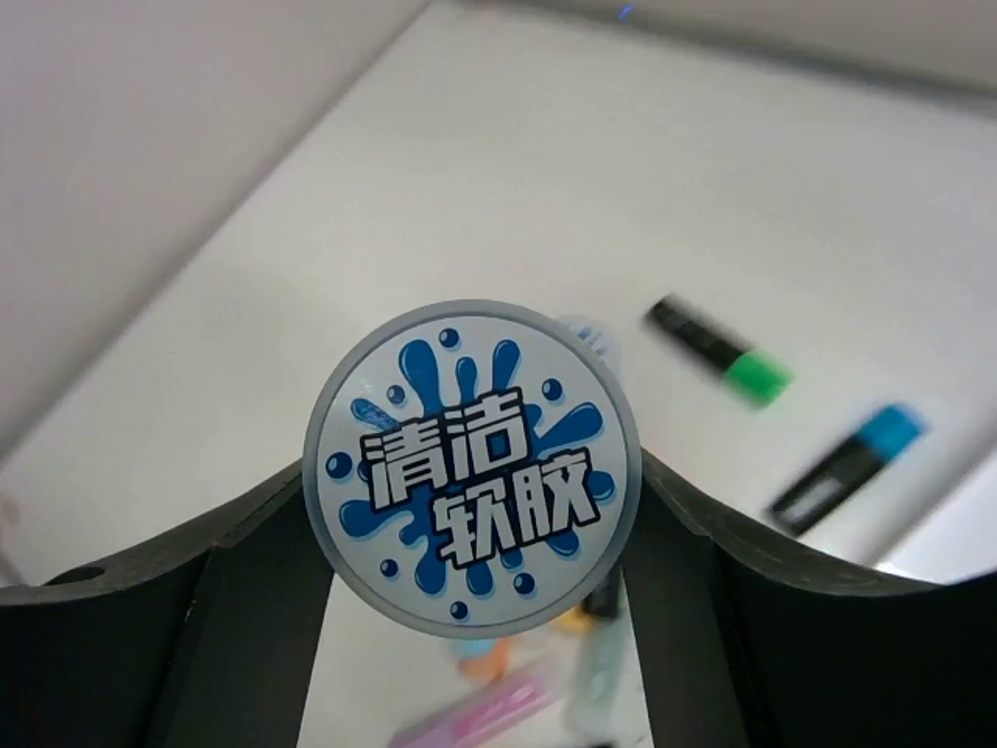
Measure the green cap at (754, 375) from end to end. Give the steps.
Real span: about 3.4 cm
Edges: (736, 363), (780, 392)
Span in pixels = sqrt((780 - 736)^2 + (392 - 363)^2) = 53 px
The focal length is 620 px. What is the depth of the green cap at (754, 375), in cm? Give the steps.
Depth = focal length * real span / span in pixels = 620 * 3.4 / 53 = 39.8 cm
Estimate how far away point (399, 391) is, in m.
0.113
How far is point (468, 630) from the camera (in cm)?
11.3
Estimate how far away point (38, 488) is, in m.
0.519
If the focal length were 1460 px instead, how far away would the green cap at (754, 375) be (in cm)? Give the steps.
Depth = focal length * real span / span in pixels = 1460 * 3.4 / 53 = 93.7 cm
